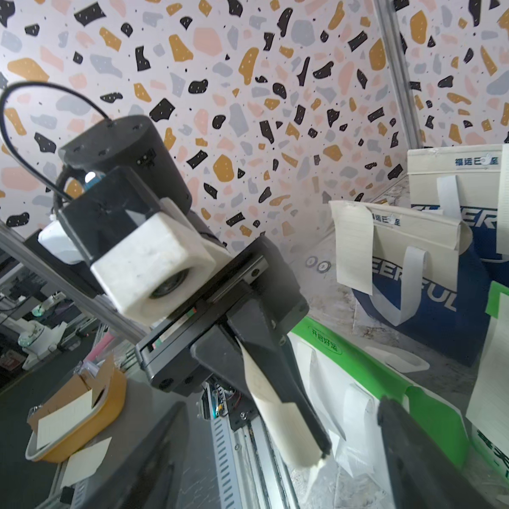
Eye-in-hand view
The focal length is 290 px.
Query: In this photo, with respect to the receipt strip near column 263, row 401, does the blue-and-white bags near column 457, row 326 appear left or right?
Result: right
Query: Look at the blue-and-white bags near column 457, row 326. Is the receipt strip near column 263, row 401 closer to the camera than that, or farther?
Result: closer
